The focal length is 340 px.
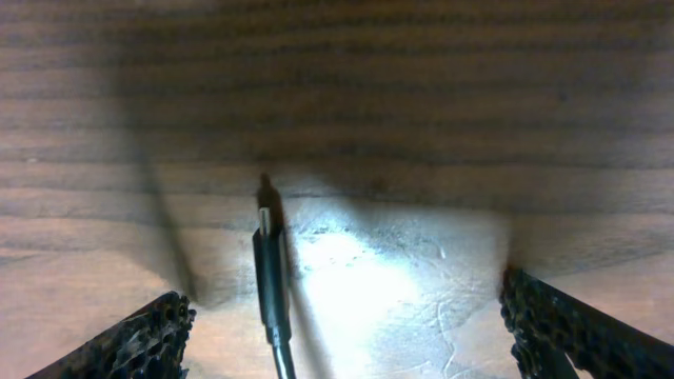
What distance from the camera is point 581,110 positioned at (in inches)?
2.82

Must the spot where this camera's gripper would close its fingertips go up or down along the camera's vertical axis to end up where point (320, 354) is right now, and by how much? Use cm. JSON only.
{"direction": "down", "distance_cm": 1.9}

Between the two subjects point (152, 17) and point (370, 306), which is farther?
point (370, 306)

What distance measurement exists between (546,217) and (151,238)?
103mm

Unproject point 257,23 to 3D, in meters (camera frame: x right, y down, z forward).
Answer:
(-0.015, -0.033, 0.068)

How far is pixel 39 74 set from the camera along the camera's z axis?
7.4 centimetres

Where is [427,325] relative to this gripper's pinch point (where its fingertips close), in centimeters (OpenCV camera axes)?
(2.8, 0.6, 0.7)

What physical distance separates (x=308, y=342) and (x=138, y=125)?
7.9cm

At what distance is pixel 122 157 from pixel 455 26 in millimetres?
80

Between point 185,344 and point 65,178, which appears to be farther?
point 185,344

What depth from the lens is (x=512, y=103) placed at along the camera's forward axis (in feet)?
0.236

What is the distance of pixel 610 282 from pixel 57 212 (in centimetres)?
15.0

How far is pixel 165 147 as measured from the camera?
0.081 meters

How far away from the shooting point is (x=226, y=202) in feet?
0.283

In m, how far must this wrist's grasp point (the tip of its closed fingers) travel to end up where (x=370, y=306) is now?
0.012

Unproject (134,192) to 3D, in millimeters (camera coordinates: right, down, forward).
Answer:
(-51, 1, 86)

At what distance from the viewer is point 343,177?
8.2cm

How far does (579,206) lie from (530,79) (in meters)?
0.035

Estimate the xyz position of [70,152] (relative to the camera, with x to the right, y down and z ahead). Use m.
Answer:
(-0.064, -0.009, 0.082)

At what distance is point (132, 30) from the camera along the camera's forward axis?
0.069 meters

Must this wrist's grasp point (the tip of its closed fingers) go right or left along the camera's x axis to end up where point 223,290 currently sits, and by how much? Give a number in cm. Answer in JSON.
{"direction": "left", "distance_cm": 3.2}

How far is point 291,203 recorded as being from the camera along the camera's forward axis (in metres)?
0.085

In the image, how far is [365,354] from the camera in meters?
0.109

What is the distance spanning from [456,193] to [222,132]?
0.057 meters
